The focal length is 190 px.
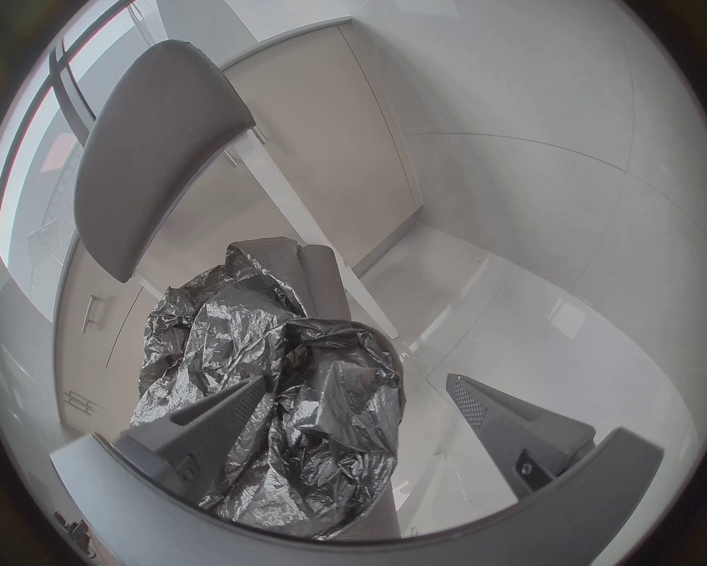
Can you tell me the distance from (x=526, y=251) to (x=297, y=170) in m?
0.675

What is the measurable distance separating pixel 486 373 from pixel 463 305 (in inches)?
8.29

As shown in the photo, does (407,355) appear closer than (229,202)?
No

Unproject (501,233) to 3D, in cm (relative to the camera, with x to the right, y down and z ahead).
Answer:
(45.6, -15.5, 48.3)

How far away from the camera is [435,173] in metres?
0.523

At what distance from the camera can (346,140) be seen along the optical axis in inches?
17.02

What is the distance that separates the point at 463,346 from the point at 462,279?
223 mm

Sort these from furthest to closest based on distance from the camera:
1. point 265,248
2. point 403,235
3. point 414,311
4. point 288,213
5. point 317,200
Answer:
point 403,235 → point 414,311 → point 317,200 → point 288,213 → point 265,248

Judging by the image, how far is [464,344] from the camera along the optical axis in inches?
18.56

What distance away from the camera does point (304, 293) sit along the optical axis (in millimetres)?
141

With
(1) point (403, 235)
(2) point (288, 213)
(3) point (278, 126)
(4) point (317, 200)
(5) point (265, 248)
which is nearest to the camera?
(5) point (265, 248)

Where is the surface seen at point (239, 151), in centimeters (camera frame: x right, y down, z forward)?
(-13.2, -15.5, 17.5)

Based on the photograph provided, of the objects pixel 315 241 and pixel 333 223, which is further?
pixel 333 223

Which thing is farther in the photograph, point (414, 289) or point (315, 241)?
point (414, 289)

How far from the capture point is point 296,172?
1.371 ft

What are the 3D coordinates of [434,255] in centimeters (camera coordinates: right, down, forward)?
(30.8, -10.9, 68.6)

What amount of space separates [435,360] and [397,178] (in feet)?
1.888

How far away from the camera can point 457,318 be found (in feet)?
1.708

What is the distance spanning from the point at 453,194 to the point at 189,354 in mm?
705

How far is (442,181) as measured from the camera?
1.732 feet

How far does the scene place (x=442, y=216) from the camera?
658 mm

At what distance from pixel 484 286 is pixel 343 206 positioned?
1.648 ft

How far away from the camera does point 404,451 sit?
0.384m
